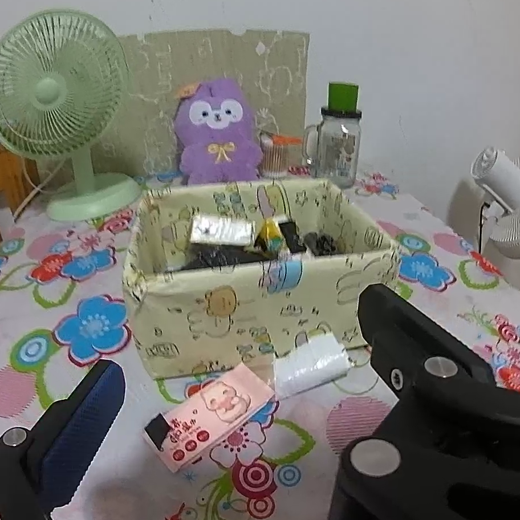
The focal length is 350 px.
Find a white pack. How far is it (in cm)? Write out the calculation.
Pixel: (308, 367)
Edges: (274, 379), (346, 349)
Size in pixels = √((346 − 274)² + (379 − 349)²) = 78 px
Physical size ≈ 5.7 cm
Distance = focal length × physical size ÷ size in pixels = 350 × 5.7 ÷ 78 = 25.6 cm
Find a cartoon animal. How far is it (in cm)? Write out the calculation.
Pixel: (219, 135)
Edges: (178, 138), (254, 126)
Size in pixels = √((254 − 178)² + (138 − 126)²) = 77 px
Physical size ≈ 13.0 cm
Distance = focal length × physical size ÷ size in pixels = 350 × 13.0 ÷ 77 = 59.1 cm
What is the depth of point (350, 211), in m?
0.309
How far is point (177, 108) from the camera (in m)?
0.604
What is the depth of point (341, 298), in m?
0.246
